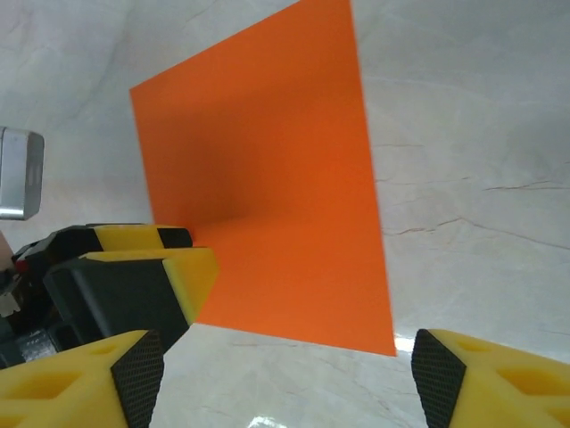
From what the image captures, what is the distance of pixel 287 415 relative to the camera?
0.23m

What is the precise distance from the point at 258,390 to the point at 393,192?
0.562ft

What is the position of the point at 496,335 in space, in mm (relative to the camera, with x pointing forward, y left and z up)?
(153, -93, -54)

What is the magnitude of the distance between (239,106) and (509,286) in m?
0.17

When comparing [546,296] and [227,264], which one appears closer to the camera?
[546,296]

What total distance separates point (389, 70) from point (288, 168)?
0.07 meters

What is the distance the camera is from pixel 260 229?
22.1 centimetres

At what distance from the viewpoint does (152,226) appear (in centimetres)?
24.3

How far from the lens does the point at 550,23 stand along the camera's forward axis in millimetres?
127

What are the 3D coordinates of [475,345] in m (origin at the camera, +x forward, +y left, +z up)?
(0.077, -0.042, -0.029)

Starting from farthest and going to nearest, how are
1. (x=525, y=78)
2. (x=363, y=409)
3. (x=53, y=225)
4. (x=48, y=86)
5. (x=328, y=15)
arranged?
(x=53, y=225) → (x=48, y=86) → (x=363, y=409) → (x=328, y=15) → (x=525, y=78)

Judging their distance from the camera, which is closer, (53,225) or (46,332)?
(46,332)

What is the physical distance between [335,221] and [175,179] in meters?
0.13

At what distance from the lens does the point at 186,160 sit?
250 millimetres

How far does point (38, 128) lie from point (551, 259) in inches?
18.23

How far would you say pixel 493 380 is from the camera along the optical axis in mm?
63

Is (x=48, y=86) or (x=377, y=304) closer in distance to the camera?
(x=377, y=304)

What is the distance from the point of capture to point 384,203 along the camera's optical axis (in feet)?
0.57

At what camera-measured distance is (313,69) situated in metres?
0.18

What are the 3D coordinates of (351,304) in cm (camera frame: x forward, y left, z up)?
(19.2, -3.7, -5.0)

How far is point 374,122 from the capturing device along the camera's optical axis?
16.9 centimetres

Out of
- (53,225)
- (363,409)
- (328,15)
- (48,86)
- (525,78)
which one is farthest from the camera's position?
(53,225)

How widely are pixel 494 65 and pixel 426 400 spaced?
12.7 cm
